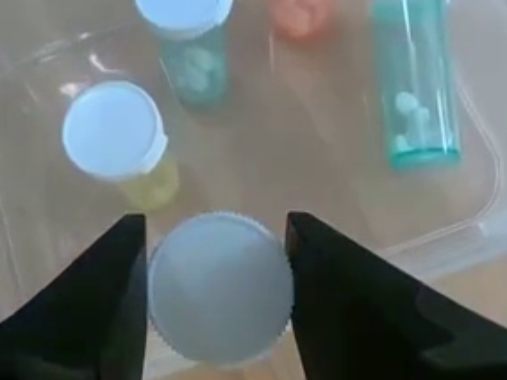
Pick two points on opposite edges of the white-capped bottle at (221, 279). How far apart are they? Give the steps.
True size ≈ 2.4 cm
Endpoints: (221, 211), (221, 364)
Size in the image = 364 − 211 = 153 px
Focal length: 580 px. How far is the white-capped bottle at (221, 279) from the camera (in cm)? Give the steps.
Depth = focal length × true size / size in the image = 580 × 2.4 / 153 = 9.1 cm
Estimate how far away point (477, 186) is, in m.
0.188
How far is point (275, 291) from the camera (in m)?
0.091
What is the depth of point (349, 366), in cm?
7.4
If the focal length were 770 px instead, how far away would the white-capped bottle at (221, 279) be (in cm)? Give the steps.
Depth = focal length × true size / size in the image = 770 × 2.4 / 153 = 12.1 cm
